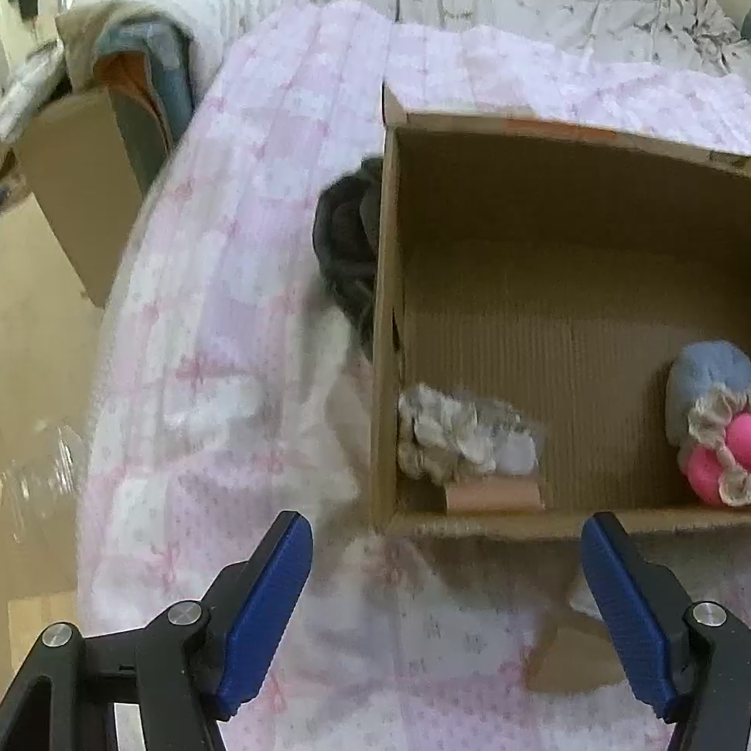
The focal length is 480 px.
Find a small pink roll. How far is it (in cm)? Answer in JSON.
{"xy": [497, 499], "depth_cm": 24.2}
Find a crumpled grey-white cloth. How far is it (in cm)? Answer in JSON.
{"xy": [452, 428], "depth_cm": 24.3}
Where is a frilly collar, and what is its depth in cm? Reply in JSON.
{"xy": [712, 421], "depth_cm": 21.6}
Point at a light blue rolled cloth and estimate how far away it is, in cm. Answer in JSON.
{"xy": [711, 370], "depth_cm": 26.4}
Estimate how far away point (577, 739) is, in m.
0.186
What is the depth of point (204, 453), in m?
0.251
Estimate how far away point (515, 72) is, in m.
0.577
